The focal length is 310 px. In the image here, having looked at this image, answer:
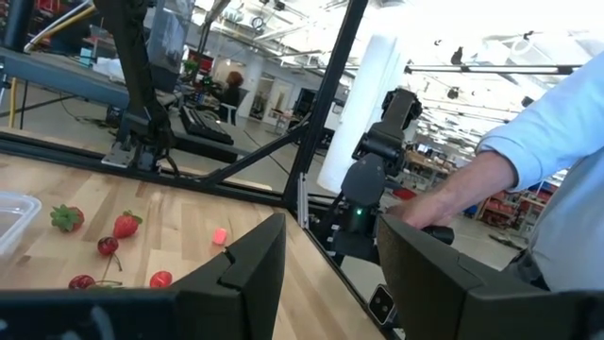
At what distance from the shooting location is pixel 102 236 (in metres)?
0.436

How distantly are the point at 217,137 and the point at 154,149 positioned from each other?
0.352 metres

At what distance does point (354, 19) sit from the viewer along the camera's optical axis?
728 millimetres

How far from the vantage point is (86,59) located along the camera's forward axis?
42.43 inches

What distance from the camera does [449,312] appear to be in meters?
0.063

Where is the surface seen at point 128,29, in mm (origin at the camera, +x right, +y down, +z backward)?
(-305, -249, -524)

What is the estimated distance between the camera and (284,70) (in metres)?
4.746

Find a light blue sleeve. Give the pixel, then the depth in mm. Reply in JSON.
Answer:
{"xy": [528, 161], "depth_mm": 449}

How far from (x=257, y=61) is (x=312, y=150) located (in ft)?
14.233

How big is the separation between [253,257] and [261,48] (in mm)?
5031

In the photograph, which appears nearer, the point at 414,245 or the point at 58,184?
the point at 414,245

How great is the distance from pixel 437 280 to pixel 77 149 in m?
0.812

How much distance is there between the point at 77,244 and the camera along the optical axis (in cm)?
40.2

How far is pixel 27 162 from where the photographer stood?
0.563m

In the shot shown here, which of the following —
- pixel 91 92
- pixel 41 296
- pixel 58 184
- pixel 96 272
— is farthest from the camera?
pixel 91 92

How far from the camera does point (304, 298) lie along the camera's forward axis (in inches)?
18.80

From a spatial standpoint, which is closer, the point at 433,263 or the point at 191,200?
the point at 433,263

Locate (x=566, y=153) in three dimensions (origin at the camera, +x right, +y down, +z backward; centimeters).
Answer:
(39.0, -3.0, -44.9)
